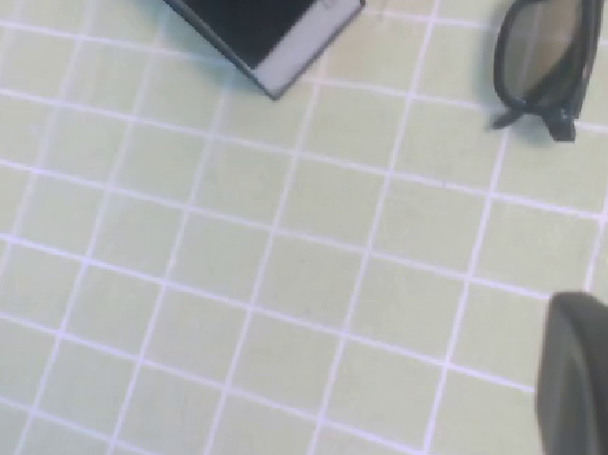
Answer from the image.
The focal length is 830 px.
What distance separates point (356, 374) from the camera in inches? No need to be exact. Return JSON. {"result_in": 16}
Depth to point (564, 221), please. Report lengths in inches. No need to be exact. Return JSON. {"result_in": 15}
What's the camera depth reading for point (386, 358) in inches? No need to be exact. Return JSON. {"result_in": 16}
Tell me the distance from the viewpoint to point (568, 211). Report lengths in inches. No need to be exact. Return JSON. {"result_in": 15}
